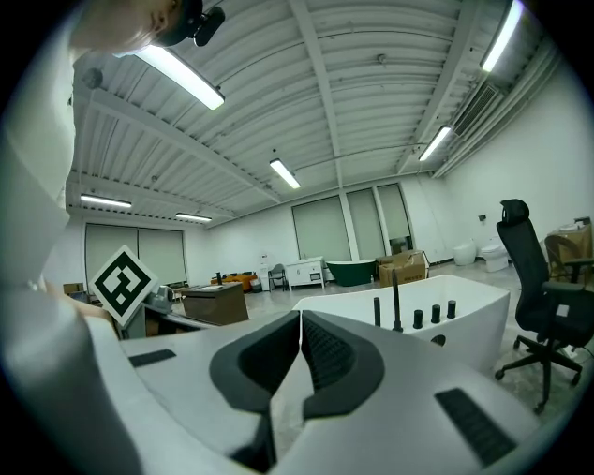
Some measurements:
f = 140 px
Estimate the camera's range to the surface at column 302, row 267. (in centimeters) 374.0 centimeters
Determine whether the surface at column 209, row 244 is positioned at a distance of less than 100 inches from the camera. no
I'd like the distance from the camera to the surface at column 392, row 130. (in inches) 78.3 inches
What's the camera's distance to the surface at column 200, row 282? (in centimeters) 471.1 centimeters
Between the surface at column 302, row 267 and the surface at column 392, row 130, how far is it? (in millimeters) 3712 millimeters
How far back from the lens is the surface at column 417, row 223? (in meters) 3.247 meters
